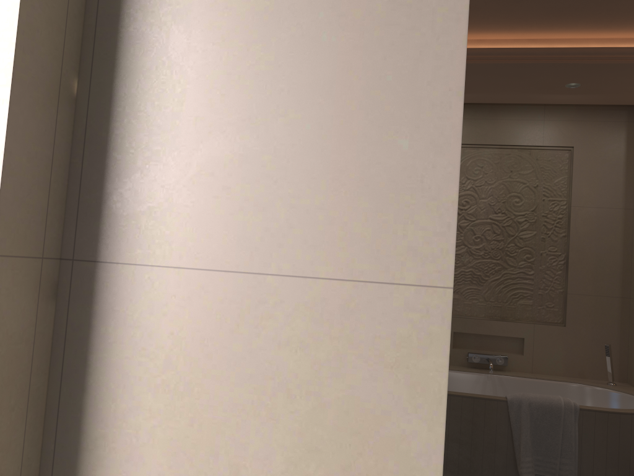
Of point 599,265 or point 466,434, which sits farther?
point 599,265

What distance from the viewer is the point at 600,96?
3.77 m

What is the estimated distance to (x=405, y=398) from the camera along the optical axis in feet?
1.96

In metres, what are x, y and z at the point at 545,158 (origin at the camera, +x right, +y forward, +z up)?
(1.71, 4.12, 0.59)

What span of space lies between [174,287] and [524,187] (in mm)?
3912

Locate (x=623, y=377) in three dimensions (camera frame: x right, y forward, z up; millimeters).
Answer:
(2171, 3894, -986)

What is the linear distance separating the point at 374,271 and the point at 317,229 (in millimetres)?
80

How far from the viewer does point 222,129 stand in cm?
66

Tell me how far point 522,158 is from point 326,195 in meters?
3.88

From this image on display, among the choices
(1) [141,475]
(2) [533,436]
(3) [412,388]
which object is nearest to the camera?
(3) [412,388]

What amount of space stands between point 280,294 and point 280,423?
0.14 meters

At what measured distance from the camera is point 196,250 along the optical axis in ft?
2.15

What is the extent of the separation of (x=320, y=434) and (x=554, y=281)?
12.7 ft

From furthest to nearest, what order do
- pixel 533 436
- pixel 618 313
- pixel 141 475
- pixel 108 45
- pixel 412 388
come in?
pixel 618 313
pixel 533 436
pixel 108 45
pixel 141 475
pixel 412 388

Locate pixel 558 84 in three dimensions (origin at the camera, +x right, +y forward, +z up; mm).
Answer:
(1578, 3594, 1003)

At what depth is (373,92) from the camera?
2.06ft

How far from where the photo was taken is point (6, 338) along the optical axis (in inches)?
23.8

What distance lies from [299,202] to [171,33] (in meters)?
0.27

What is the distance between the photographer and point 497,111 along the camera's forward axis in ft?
13.7

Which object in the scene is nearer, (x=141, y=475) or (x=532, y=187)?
(x=141, y=475)

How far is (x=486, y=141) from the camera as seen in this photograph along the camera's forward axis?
4185mm

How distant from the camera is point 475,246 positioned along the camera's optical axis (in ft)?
13.7
